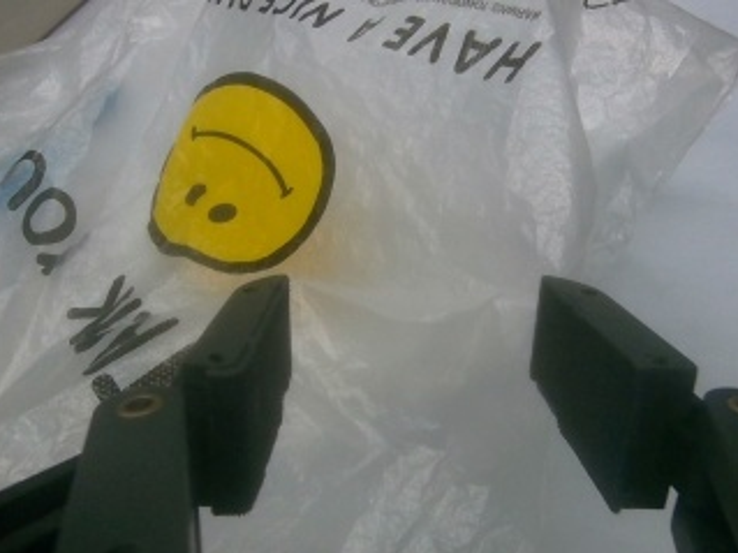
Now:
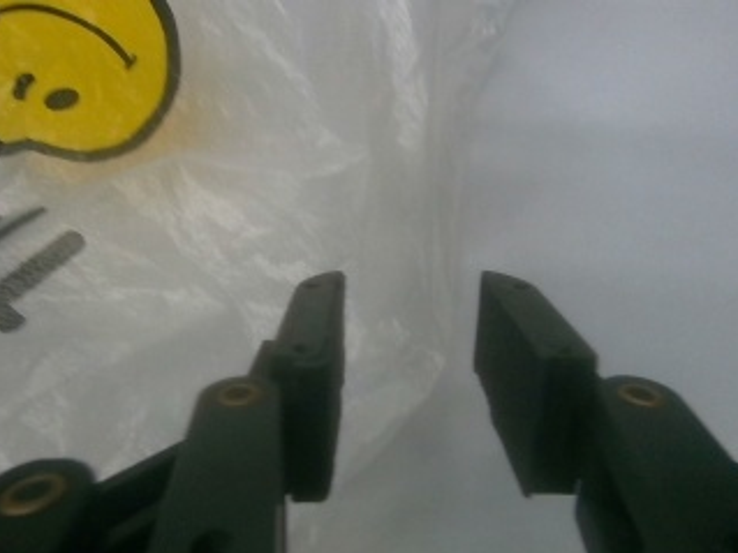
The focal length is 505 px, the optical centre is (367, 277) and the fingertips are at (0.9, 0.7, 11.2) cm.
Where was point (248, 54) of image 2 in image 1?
[389, 206]
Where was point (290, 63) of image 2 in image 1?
[425, 222]
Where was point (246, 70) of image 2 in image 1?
[383, 219]
